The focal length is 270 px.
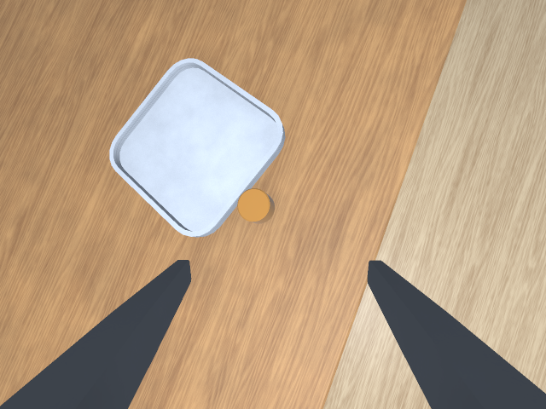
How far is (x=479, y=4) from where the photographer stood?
118.5 centimetres

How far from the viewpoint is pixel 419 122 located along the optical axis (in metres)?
0.249

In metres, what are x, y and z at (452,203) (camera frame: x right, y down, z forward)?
(0.711, -0.005, 1.087)

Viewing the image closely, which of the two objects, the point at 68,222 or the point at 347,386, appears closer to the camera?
the point at 68,222

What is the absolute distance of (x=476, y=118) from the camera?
3.662 feet

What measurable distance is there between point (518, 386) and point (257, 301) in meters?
0.202

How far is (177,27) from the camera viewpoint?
0.327 meters

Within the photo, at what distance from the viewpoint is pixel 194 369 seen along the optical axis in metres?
0.258

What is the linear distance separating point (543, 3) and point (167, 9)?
5.208 feet

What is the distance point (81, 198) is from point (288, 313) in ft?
0.881

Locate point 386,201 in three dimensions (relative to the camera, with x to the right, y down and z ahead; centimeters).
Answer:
(10.1, -0.3, 24.4)

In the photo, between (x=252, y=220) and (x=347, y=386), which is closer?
(x=252, y=220)

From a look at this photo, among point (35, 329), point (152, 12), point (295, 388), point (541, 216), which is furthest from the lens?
point (541, 216)

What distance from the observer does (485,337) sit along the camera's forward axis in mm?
994

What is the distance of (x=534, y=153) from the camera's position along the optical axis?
41.39 inches

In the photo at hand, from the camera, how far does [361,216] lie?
0.247 meters

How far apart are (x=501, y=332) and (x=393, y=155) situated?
114.2 cm
